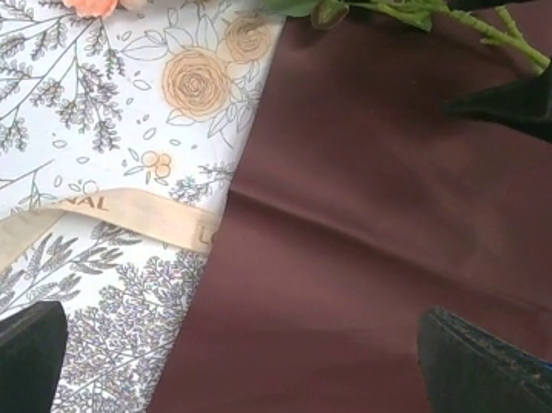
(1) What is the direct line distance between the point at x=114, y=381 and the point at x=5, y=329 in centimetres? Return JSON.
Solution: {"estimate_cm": 22.9}
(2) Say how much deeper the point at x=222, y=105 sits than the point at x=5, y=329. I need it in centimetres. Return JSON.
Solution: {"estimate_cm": 23.5}
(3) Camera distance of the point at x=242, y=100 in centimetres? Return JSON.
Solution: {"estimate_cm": 35.4}
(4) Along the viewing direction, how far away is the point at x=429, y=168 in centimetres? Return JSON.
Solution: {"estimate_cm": 37.8}
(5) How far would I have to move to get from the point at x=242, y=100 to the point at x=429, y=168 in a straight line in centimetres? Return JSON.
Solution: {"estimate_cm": 12.2}
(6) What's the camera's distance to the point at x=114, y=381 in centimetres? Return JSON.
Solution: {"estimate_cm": 33.0}
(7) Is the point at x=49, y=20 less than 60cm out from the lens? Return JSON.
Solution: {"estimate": true}
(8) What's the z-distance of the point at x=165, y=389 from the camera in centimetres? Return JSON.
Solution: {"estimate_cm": 33.1}
